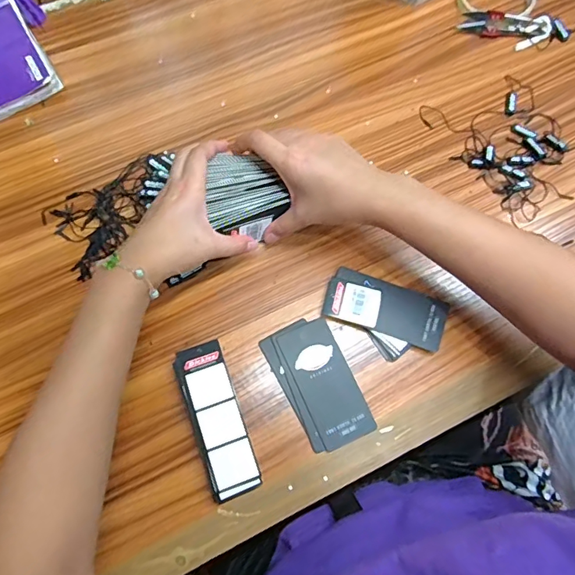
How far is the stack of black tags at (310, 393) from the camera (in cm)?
41.1
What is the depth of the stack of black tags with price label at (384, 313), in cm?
42.5
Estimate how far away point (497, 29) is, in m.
0.517
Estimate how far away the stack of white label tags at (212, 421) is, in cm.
38.8
